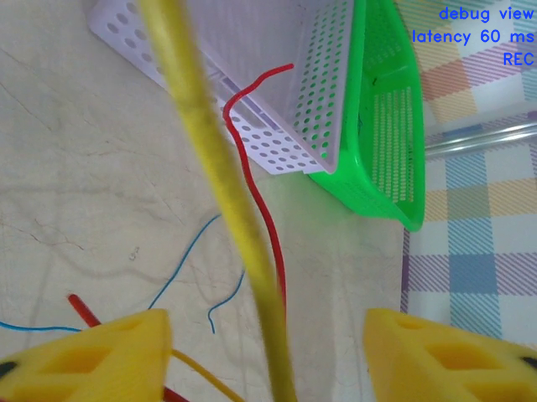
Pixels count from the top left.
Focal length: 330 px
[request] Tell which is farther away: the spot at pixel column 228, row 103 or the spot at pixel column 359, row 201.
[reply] spot at pixel column 359, row 201
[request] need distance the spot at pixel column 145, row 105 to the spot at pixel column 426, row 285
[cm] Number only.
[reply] 72.3
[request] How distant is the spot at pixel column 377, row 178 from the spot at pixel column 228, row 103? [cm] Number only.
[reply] 39.6
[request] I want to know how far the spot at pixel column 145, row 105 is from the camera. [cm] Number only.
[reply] 27.7
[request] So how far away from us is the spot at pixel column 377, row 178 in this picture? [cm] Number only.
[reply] 59.2
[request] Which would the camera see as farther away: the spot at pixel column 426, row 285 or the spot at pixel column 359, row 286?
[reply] spot at pixel column 426, row 285
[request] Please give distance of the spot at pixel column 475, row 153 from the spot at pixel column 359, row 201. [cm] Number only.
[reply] 53.9
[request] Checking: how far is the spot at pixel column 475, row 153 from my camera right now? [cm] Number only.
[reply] 82.0
